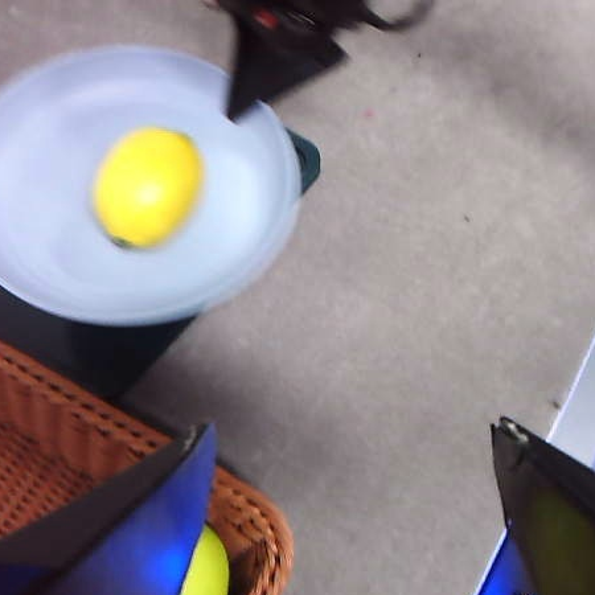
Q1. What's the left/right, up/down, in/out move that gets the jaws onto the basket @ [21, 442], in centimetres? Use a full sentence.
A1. I can touch the basket with my fingertips by moving 21.2 centimetres left, 13.6 centimetres down and 21.5 centimetres forward.

